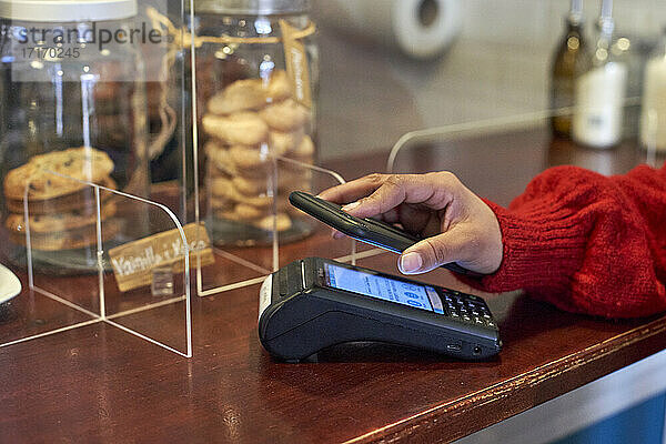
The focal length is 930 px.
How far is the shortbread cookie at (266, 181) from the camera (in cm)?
98.4
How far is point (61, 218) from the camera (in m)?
0.86
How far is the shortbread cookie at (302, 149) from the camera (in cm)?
102.0
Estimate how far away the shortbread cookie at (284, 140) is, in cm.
99.4
